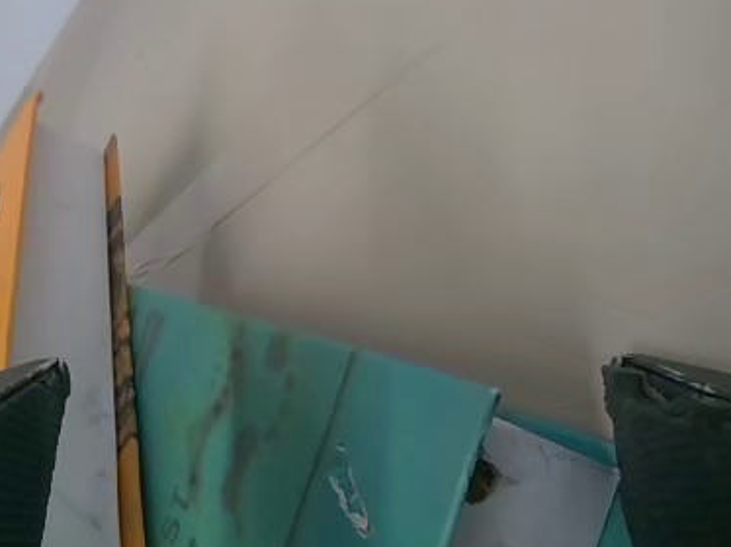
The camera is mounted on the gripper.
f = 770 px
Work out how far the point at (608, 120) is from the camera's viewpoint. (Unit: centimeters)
Its depth is about 12.6 centimeters.
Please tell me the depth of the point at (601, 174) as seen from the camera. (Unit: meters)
About 0.123 meters from the camera.
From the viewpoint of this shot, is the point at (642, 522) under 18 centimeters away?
yes
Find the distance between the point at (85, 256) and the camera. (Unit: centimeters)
Roughly 18.7 centimeters from the viewpoint.
